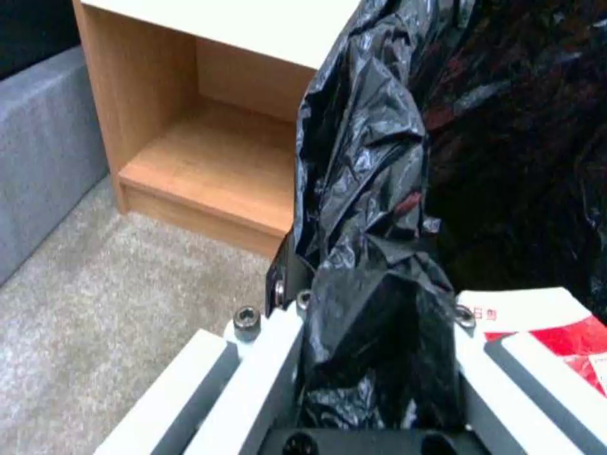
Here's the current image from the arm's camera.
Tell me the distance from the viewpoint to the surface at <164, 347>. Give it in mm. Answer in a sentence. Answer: The z-distance from the camera to the surface at <164, 347> is 435 millimeters.
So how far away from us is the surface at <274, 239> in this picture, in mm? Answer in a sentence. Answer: The distance from the camera to the surface at <274, 239> is 538 millimeters.
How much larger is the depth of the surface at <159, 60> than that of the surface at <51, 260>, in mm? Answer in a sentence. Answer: The depth of the surface at <159, 60> exceeds that of the surface at <51, 260> by 95 millimeters.
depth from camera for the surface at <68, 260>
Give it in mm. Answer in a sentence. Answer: The surface at <68, 260> sits 495 millimeters from the camera.
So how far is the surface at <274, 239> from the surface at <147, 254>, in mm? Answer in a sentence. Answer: A string stretched from the surface at <274, 239> to the surface at <147, 254> would measure 220 millimeters.
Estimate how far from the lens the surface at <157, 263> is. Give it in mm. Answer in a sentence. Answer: By my estimate, the surface at <157, 263> is 521 millimeters from the camera.
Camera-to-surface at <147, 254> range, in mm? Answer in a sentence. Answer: In camera coordinates, the surface at <147, 254> has a depth of 528 millimeters.
